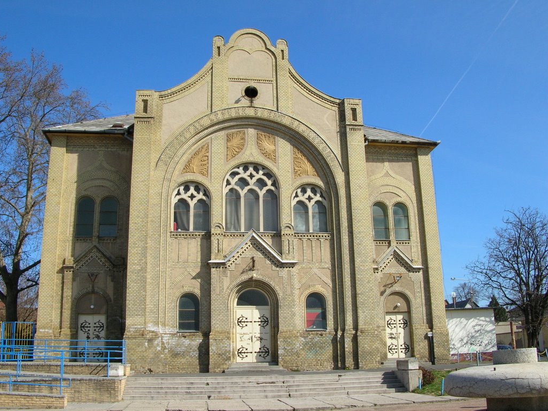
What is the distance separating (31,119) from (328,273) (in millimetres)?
20741

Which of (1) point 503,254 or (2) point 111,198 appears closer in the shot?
(2) point 111,198

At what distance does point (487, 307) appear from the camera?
1217 inches

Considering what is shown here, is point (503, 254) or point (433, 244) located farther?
point (503, 254)

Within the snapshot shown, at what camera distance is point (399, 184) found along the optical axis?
88.6ft

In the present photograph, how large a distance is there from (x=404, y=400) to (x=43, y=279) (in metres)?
15.5

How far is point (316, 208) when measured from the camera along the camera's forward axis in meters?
25.0

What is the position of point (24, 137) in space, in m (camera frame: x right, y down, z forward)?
(-14.71, -4.04, 32.49)

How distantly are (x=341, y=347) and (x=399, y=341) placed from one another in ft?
11.6

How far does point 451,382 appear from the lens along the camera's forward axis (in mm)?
10869

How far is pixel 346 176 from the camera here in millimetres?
25064

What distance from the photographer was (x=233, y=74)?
25593mm

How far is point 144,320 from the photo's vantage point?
22013 millimetres

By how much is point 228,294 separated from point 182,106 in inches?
342

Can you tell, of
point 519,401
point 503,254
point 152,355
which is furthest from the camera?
point 503,254

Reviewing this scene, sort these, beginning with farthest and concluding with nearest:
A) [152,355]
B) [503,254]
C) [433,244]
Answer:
[503,254], [433,244], [152,355]

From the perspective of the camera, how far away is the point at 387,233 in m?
26.3

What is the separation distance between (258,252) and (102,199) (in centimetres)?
758

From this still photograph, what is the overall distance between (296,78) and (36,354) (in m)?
16.6

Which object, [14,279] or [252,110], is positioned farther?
[14,279]

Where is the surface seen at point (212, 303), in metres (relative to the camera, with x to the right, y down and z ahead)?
(-2.52, 4.06, 22.72)

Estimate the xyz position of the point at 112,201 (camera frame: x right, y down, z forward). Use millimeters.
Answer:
(-7331, -183, 25012)

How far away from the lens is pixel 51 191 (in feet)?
80.4
